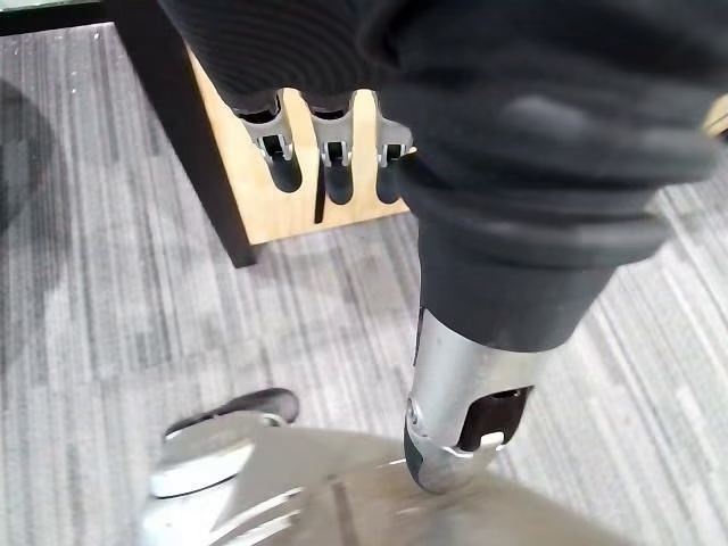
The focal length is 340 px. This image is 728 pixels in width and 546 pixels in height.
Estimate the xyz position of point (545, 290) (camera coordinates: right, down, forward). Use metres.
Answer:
(0.034, 0.001, 0.069)

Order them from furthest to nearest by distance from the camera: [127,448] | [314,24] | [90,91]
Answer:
[90,91]
[127,448]
[314,24]

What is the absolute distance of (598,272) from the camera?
6.8cm

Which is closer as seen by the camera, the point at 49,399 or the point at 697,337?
the point at 49,399

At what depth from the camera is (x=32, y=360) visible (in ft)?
1.735

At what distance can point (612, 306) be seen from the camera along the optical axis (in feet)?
2.448

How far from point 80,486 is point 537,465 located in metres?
0.720

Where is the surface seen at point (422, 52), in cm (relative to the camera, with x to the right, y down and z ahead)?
(0.8, -3.6, 5.4)

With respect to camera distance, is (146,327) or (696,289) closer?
(146,327)

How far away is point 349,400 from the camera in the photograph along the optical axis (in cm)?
58.1

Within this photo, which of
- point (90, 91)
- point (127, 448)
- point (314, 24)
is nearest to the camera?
point (314, 24)

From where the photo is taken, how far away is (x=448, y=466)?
111mm

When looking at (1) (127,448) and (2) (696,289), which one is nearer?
(1) (127,448)

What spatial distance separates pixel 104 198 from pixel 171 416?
1.357 ft

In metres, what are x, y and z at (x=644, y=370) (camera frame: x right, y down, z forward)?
(0.559, 0.180, 0.710)

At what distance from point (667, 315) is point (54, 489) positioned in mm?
1160

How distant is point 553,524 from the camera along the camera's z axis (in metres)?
0.146

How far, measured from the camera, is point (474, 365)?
0.084 metres

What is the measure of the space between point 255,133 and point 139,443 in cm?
57.4

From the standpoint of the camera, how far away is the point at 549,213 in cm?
5.9

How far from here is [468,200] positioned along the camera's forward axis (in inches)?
2.43

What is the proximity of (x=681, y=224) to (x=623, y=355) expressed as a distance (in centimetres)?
39.1

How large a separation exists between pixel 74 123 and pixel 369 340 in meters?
0.708
